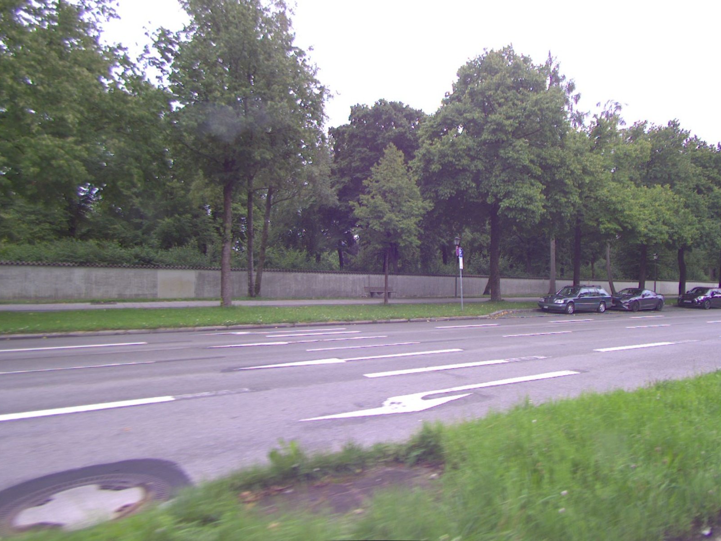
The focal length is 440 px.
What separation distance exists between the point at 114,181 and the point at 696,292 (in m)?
35.5

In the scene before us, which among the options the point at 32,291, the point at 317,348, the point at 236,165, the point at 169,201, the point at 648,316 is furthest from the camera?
the point at 169,201

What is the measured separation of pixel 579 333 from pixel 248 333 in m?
9.04

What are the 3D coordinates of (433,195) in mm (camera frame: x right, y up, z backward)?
(3896, 3810, -23527)

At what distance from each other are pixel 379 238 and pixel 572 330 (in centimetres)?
1188

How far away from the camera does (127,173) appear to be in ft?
50.0

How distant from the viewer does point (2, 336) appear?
11.7 meters

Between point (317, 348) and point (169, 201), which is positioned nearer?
point (317, 348)

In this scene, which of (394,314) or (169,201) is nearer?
(394,314)

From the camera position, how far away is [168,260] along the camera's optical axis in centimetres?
2785

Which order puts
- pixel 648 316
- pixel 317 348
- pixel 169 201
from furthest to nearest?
1. pixel 169 201
2. pixel 648 316
3. pixel 317 348

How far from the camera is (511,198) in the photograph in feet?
69.7

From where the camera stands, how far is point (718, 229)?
31.9 metres

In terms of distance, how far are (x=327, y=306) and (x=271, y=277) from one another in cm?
1234

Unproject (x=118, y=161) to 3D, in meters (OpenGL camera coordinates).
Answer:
(-8.69, 3.77, -16.46)

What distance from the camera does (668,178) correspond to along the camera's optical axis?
33442mm

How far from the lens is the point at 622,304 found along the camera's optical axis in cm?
2596

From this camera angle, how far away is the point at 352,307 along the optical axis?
62.9 ft

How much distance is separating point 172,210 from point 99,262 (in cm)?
1437

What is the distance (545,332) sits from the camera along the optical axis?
39.9 feet

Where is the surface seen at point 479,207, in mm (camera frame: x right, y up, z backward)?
(7083, 3589, -26021)

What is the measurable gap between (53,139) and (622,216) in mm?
25956

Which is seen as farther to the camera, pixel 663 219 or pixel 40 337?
pixel 663 219
